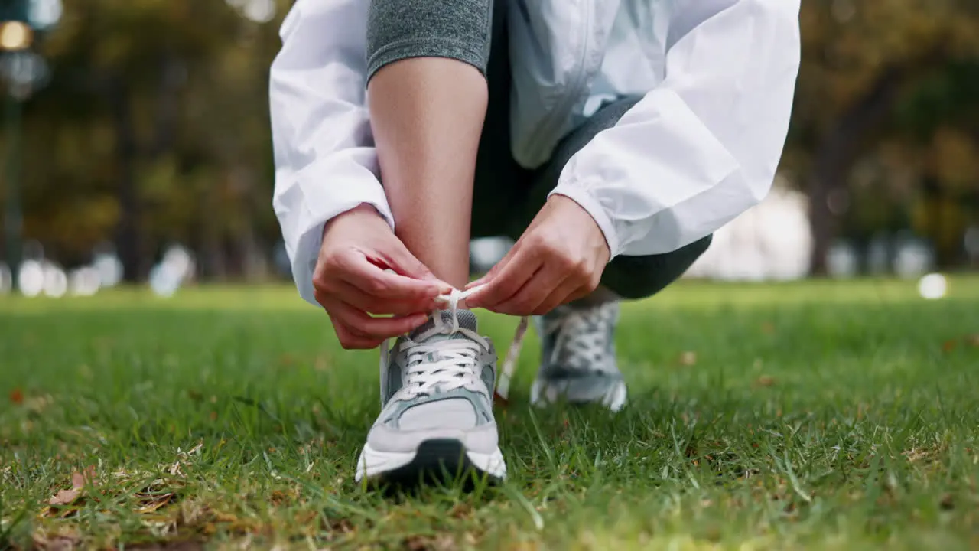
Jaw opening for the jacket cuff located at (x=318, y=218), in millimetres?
It's about 89 mm across.
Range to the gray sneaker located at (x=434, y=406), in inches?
The camera is 37.2 in from the gray sneaker located at (x=434, y=406).
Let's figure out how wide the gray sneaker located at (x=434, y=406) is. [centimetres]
Somewhere near 8.6 cm.
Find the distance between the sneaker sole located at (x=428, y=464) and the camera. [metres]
About 0.916 m.
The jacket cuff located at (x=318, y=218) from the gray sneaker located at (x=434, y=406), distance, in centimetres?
About 17.1 cm, straight-line.
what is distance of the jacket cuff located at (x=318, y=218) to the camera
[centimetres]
About 99.1 cm.
